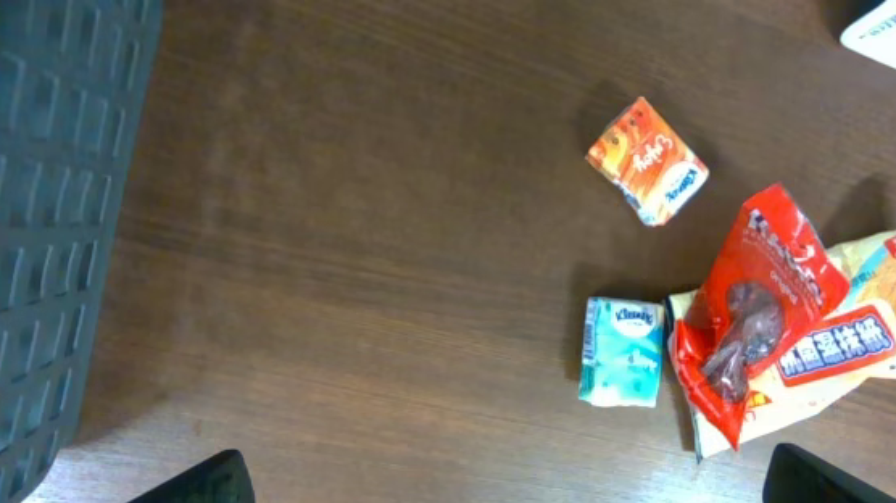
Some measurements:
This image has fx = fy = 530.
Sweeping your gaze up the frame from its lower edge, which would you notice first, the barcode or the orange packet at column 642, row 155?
the barcode
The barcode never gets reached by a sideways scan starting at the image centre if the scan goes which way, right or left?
left
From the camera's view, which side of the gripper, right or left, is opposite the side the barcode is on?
left
